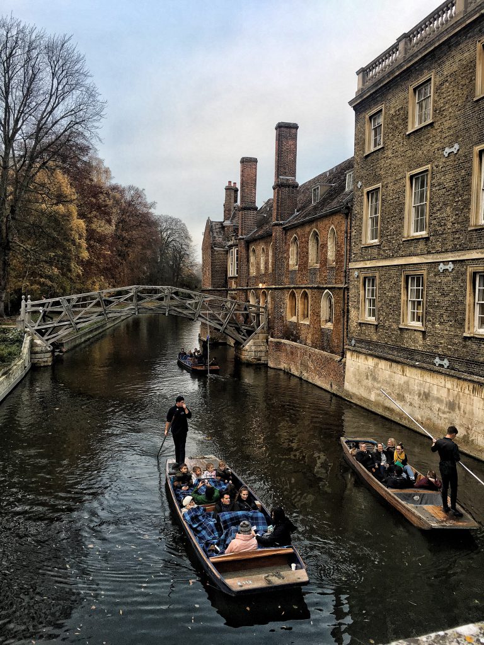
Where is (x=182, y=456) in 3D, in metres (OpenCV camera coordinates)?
(-1.42, 3.20, 11.95)

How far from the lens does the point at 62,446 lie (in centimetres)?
1466

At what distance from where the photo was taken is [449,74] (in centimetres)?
1343

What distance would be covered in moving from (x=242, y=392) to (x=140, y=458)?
8788mm

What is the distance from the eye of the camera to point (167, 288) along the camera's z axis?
90.2 feet

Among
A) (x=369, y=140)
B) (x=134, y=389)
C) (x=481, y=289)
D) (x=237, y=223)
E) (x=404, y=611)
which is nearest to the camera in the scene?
(x=404, y=611)

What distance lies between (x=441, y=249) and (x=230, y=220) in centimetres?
2844

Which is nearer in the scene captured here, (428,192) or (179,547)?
(179,547)

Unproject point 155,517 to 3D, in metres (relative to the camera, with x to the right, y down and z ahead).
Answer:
(-1.78, 4.00, 10.24)

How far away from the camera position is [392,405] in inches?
643

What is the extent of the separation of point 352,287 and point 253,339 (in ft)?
35.7

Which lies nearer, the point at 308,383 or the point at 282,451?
the point at 282,451

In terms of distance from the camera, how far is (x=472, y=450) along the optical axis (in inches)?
495

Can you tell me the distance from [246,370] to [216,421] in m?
9.81

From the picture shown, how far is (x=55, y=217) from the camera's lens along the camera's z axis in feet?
103

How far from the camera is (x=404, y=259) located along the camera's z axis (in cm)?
1546

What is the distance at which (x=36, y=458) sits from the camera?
13.6 meters

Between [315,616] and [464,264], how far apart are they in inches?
369

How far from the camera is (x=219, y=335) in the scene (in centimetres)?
3972

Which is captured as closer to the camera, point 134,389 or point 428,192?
point 428,192

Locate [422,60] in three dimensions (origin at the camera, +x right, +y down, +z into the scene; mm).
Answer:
(5248, -7629, 14531)

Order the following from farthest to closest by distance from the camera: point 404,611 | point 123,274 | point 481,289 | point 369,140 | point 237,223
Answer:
point 123,274 → point 237,223 → point 369,140 → point 481,289 → point 404,611

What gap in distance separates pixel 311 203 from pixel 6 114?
18248 millimetres
